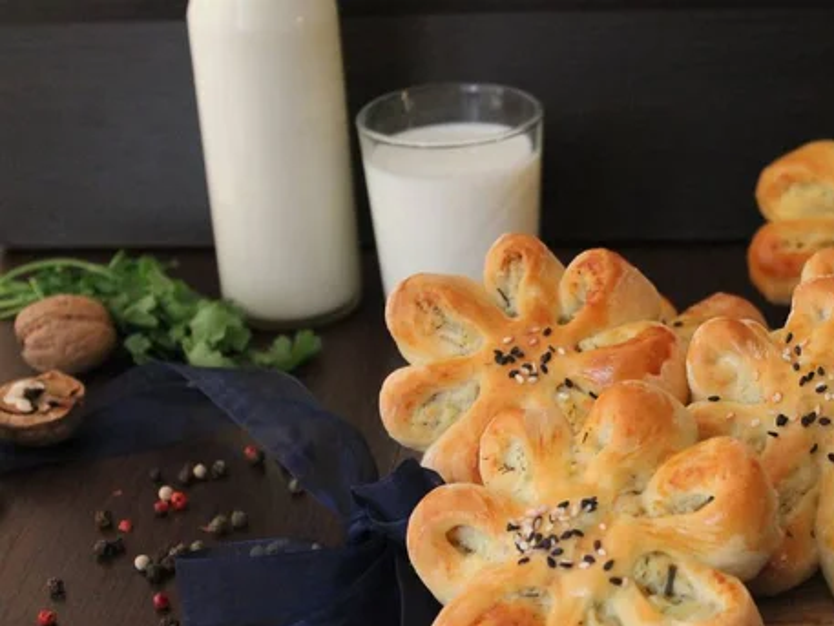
Input: I'd like to know the distance between the glass of milk seen at <449, 176> and the flower-shaped bread roll seen at <594, 575>.
Output: roughly 28.1 cm
Input: Which one is less deep in the scene, the flower-shaped bread roll seen at <594, 575> or the glass of milk?
Output: the flower-shaped bread roll
